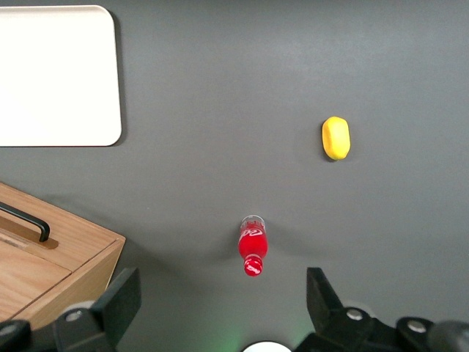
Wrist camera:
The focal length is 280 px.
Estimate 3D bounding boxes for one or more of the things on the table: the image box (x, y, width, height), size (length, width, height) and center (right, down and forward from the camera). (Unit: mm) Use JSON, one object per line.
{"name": "red soda bottle", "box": [238, 215, 30, 61], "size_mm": [46, 43, 185], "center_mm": [31, 113, 511]}
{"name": "yellow lemon", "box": [322, 117, 28, 43], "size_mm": [79, 46, 36], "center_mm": [198, -74, 552]}

